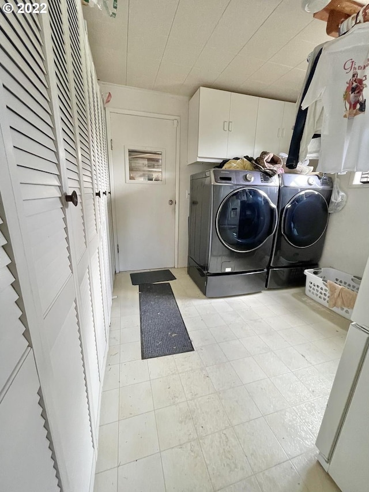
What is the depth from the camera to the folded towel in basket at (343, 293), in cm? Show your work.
Edges: (328, 294), (357, 294)
Physical size across the view ≈ 26.5 cm
Size in the image = 357 - 328 = 29 px
Focal length ≈ 190 px
Distance = focal length * physical size / size in the image = 190 * 26.5 / 29 = 173.6 cm
